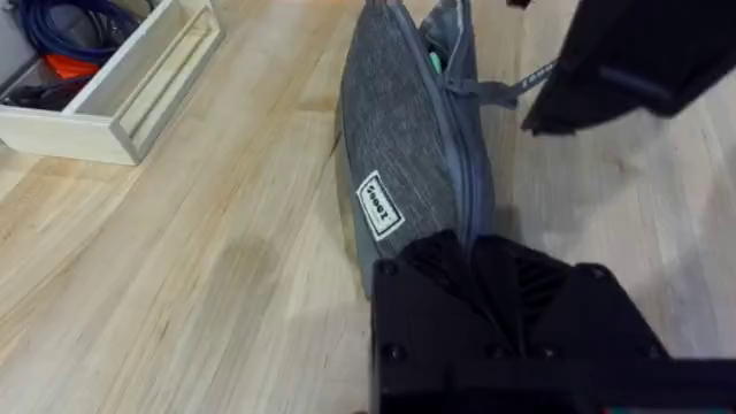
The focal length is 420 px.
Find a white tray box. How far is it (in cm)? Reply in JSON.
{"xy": [116, 92], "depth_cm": 33.4}
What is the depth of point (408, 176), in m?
0.221
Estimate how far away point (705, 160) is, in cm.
30.2
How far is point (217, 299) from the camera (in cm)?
25.6
